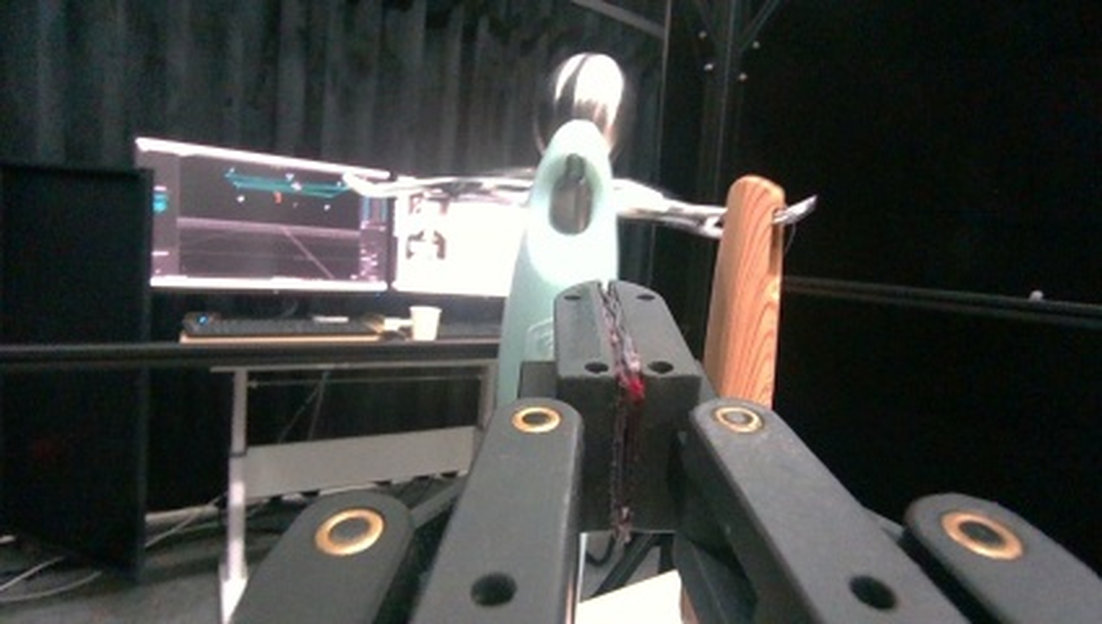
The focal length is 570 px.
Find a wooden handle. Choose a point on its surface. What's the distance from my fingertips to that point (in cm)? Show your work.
Where the fingertips would meet: at (601, 322), depth ≈ 11.2 cm
Wooden handle: at (744, 313), depth ≈ 14.7 cm
Ahead = object depth − fingertip depth = 14.7 − 11.2 = 3.5 cm
Right of the fingertips ≈ 4.0 cm
Down from the fingertips ≈ -0.2 cm
Straight-line distance = √(ahead² + right² + down²) = √(3.5² + 4.0² + (-0.2)²) = 5.3 cm
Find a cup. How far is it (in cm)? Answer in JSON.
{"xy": [422, 313], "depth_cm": 138.0}
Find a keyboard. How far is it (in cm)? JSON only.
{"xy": [204, 326], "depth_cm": 132.0}
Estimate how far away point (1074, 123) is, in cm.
96.2
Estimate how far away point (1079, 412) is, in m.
0.95
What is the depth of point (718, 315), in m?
0.15
